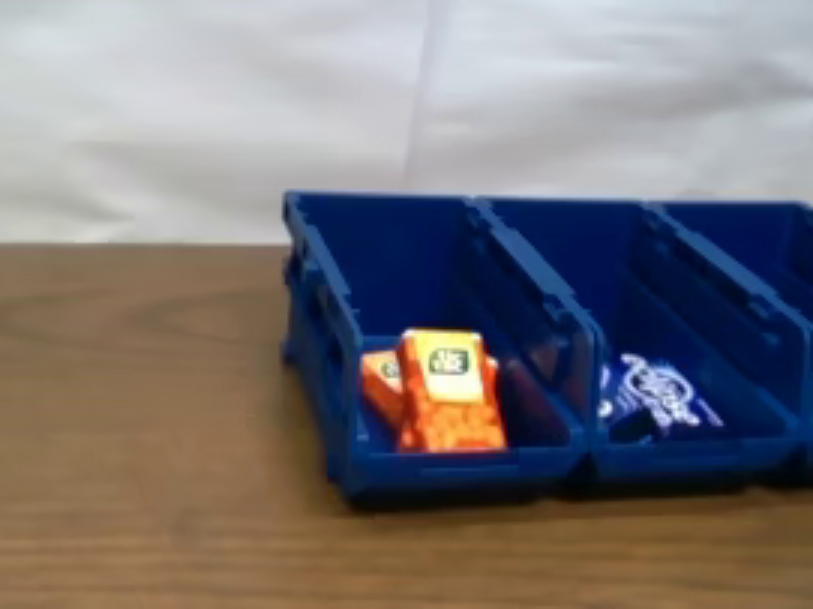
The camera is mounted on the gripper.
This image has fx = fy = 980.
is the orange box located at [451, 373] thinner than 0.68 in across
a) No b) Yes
a)
